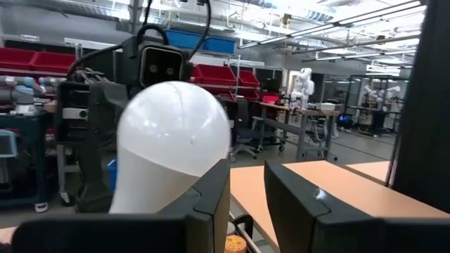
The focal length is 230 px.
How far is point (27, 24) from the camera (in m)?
3.97
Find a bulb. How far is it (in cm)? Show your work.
Location: (174, 133)
Edge pixels: (117, 144), (227, 155)
Apparent size = sqrt((227 - 117)^2 + (155 - 144)^2) = 111 px
True size: about 5.3 cm
Depth = focal length * true size / apparent size = 230 * 5.3 / 111 = 11.0 cm
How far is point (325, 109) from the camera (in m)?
3.42
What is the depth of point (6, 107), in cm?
185.1
